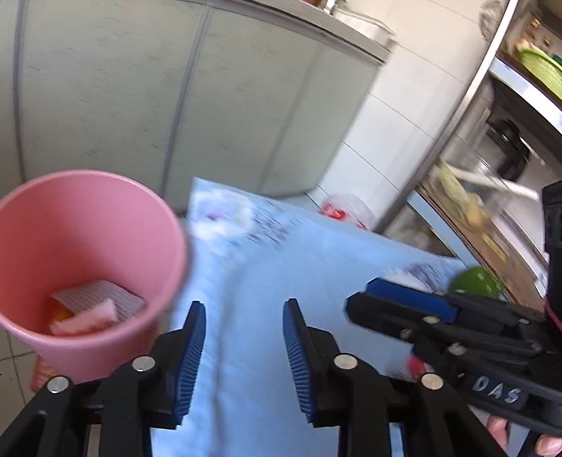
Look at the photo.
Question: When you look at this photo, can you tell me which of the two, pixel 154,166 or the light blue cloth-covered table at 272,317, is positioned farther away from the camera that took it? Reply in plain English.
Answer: Probably pixel 154,166.

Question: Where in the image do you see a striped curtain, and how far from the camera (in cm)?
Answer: I can't find the striped curtain in this picture.

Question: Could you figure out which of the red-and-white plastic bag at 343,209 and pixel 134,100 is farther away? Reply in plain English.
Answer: The red-and-white plastic bag at 343,209, by depth.

